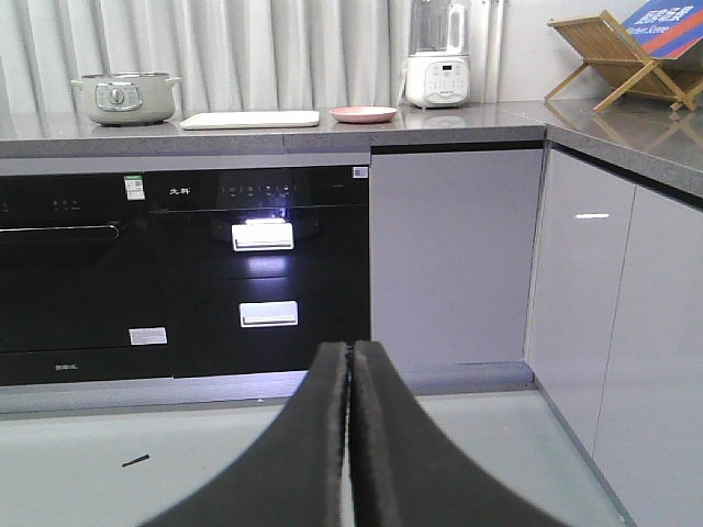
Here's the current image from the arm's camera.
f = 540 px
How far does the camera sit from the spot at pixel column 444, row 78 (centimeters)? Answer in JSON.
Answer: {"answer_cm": 176.6}
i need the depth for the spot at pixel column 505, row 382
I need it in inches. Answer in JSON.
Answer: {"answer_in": 67.2}
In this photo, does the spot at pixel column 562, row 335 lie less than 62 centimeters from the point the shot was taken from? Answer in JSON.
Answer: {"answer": false}
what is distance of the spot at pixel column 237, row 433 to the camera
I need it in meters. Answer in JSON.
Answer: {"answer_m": 1.539}
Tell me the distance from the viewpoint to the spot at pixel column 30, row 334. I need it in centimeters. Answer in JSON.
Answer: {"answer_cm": 153.3}
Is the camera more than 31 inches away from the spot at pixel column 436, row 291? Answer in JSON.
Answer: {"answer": true}
